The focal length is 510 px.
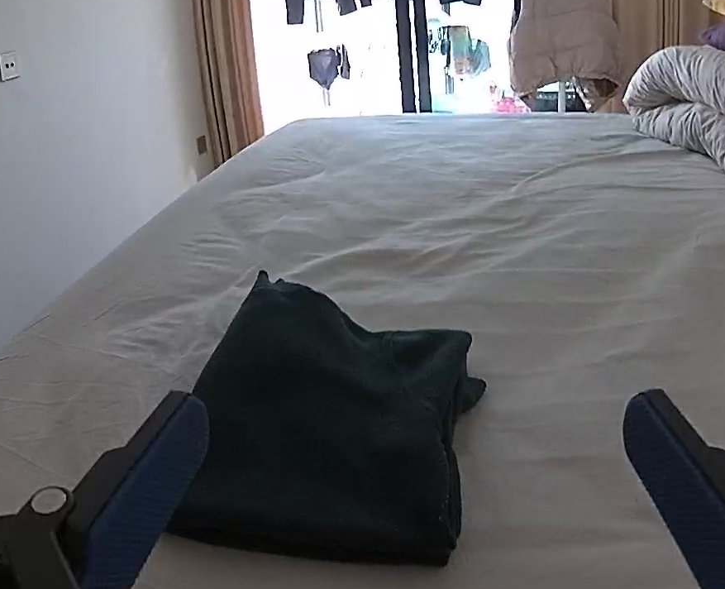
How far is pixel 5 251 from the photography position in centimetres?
118.5

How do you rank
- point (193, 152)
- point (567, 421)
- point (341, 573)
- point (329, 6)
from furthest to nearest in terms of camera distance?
point (329, 6) → point (193, 152) → point (567, 421) → point (341, 573)

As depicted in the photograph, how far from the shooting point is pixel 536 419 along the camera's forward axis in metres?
0.431

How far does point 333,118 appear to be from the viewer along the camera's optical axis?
1.567 metres

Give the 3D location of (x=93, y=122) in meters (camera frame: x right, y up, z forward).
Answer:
(-0.951, 0.564, 1.519)

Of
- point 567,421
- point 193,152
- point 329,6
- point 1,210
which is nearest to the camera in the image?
point 567,421

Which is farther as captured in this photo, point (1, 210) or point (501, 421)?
point (1, 210)

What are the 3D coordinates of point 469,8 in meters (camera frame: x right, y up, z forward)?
(0.603, 1.679, 2.609)

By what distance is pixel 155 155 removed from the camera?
6.216 feet

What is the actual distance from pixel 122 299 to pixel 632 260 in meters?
0.730

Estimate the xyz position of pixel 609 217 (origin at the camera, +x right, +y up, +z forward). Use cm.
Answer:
(41.5, 12.4, 77.7)

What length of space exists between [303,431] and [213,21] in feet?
7.383

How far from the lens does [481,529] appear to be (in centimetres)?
34.1

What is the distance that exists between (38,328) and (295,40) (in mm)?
2911

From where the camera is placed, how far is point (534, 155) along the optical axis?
3.652 feet

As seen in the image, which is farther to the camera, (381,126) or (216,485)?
(381,126)

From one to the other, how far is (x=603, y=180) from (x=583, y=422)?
69.6 centimetres

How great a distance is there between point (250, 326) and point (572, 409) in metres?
0.313

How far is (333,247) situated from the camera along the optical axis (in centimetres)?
76.2

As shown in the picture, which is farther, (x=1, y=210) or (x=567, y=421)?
(x=1, y=210)

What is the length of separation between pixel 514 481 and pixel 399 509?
101 millimetres

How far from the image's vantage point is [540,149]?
45.48 inches

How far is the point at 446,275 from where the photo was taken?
665 mm
